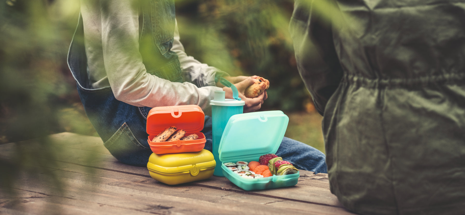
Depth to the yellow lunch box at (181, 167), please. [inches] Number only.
38.2
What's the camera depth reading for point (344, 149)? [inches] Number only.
31.8
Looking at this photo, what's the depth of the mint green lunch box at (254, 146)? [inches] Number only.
41.6
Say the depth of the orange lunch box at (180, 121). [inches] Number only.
40.7
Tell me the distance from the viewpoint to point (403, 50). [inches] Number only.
29.0
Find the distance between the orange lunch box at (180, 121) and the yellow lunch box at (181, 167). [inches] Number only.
4.6
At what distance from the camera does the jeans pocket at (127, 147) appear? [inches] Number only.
44.2
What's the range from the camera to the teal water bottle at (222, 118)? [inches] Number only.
40.2
